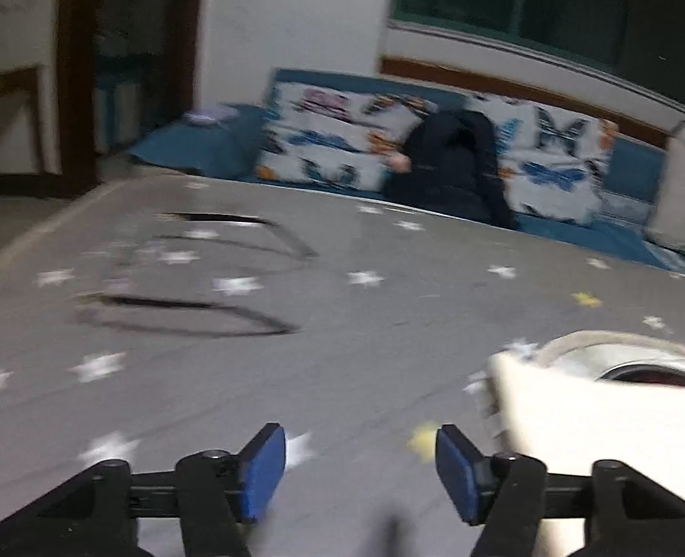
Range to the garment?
Roughly 22.5 centimetres.
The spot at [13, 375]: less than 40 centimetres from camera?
Yes.
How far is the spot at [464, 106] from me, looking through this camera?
Roughly 160.6 centimetres.
